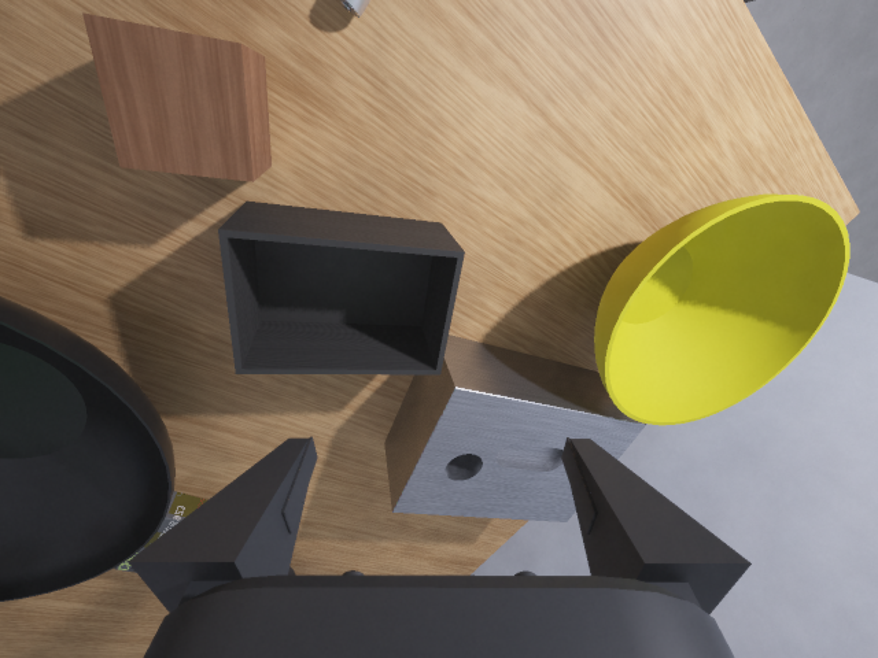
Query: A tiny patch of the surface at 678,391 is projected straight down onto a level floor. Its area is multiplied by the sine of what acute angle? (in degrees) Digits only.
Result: 26
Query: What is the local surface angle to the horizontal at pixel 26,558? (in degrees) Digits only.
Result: 54
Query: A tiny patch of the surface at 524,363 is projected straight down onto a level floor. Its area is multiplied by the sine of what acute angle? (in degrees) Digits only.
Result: 0
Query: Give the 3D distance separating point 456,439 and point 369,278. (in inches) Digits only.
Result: 4.8
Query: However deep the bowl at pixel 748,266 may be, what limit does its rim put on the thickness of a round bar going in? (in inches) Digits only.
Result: 6.3
